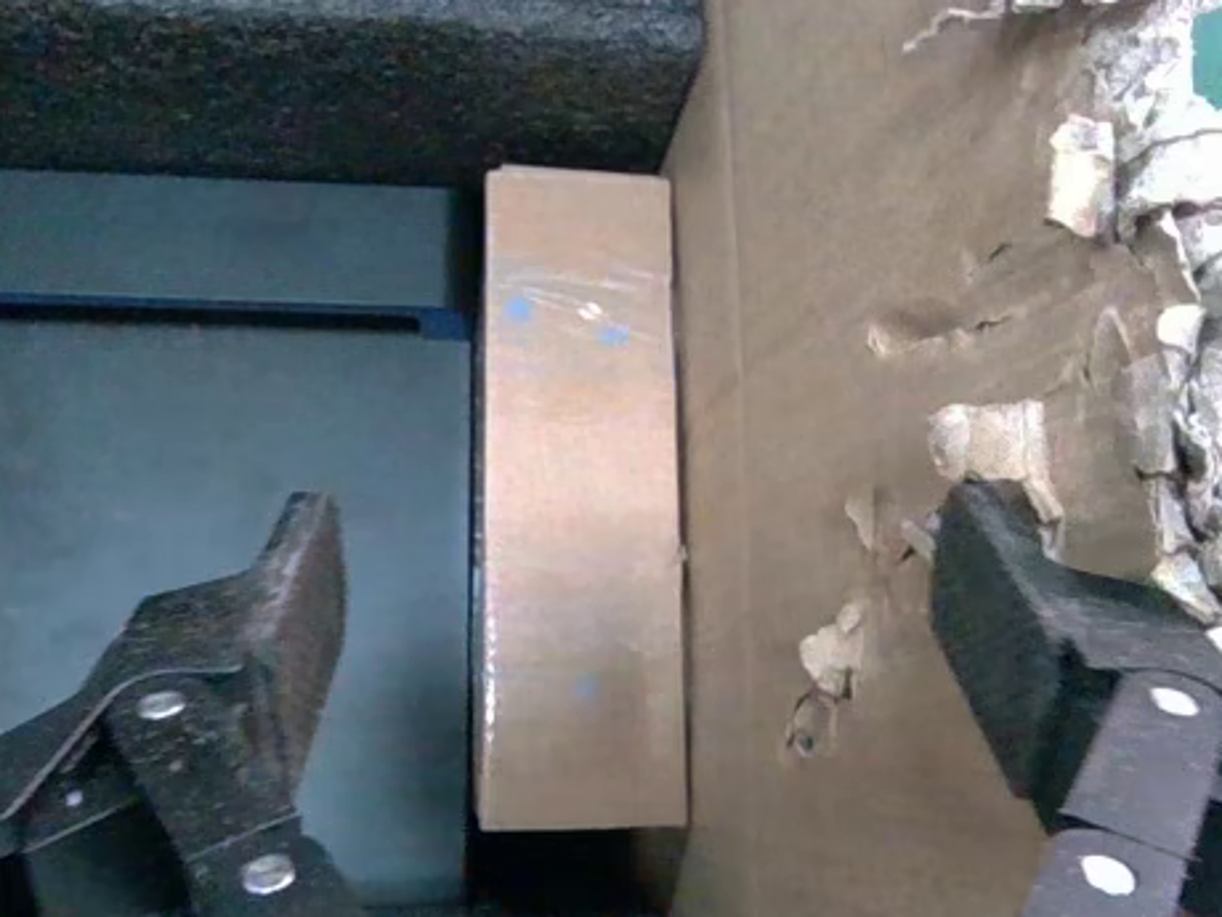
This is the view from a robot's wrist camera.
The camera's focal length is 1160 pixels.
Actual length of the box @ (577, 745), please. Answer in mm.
184 millimetres.
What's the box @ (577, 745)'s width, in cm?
5.5 centimetres.
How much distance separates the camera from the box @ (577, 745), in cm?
31.3 centimetres.
